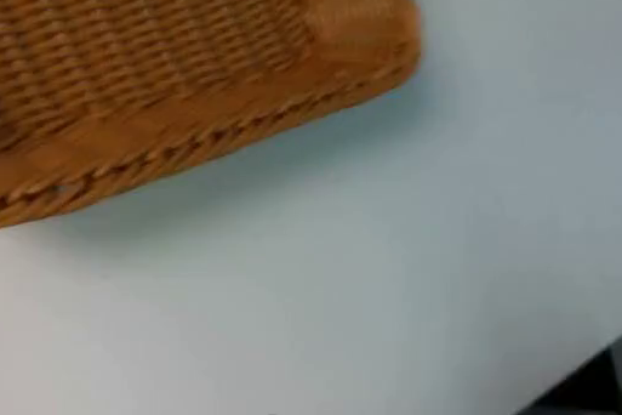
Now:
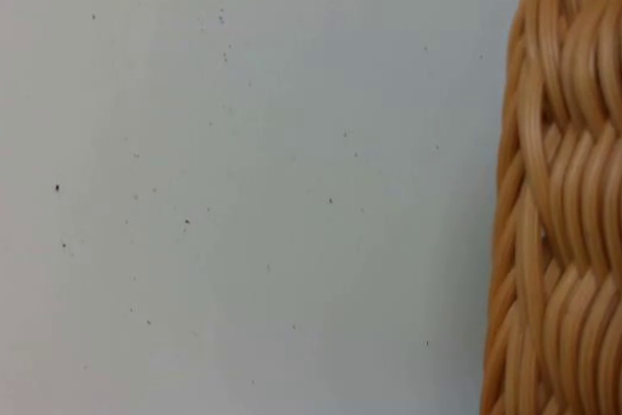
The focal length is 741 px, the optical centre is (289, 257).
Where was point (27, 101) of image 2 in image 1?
out of view
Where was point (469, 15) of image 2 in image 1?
out of view
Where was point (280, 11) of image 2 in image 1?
out of view
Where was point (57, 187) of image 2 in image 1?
out of view
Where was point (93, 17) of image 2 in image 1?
out of view
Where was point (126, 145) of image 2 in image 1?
out of view
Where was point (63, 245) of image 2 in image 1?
out of view
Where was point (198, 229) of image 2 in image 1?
out of view
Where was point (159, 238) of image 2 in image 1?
out of view
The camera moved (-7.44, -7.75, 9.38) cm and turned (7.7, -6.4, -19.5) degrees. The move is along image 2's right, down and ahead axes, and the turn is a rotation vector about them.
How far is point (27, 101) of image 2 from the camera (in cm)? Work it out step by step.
Same point in image 1: out of view, so can't triangulate
Estimated depth ≈ 19.3 cm
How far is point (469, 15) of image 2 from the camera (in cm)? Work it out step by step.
Same point in image 1: out of view, so can't triangulate
Estimated depth ≈ 26.9 cm
